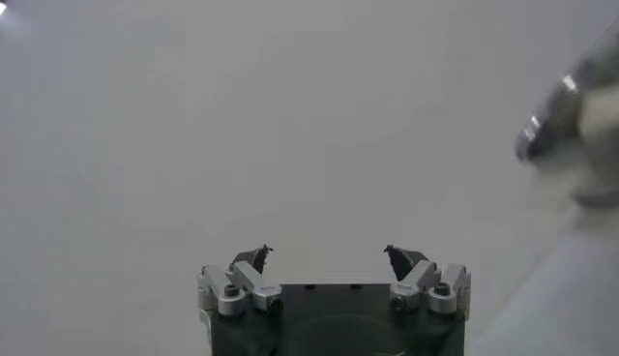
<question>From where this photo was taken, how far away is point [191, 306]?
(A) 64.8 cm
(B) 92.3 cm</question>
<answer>(A) 64.8 cm</answer>
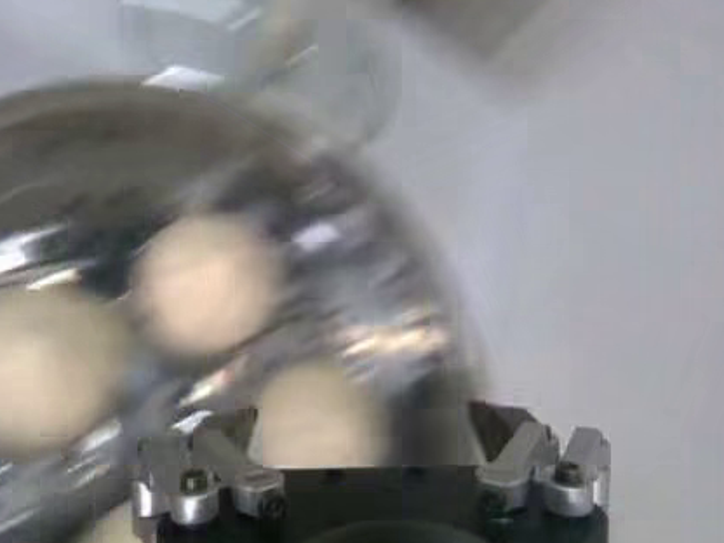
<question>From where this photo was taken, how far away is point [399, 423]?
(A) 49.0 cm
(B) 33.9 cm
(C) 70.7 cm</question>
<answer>(B) 33.9 cm</answer>
